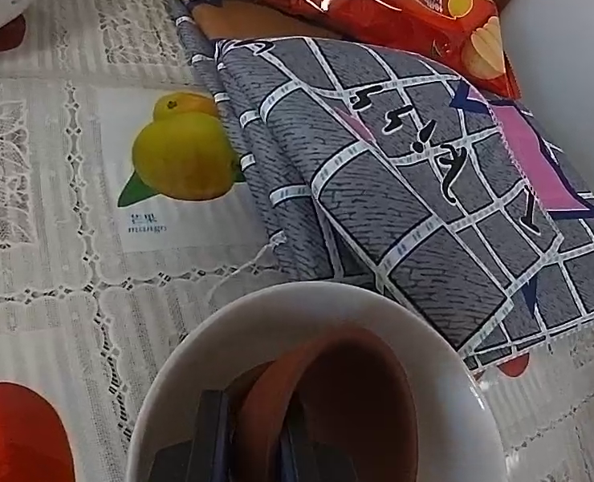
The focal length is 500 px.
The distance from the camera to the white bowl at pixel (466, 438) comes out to 152 mm.
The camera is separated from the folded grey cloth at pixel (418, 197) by 191 mm.
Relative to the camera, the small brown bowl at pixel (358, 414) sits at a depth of 126 mm.
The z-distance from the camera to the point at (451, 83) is 287 mm.
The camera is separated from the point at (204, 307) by 194 mm.
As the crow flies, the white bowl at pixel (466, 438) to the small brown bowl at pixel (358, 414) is 53 mm.
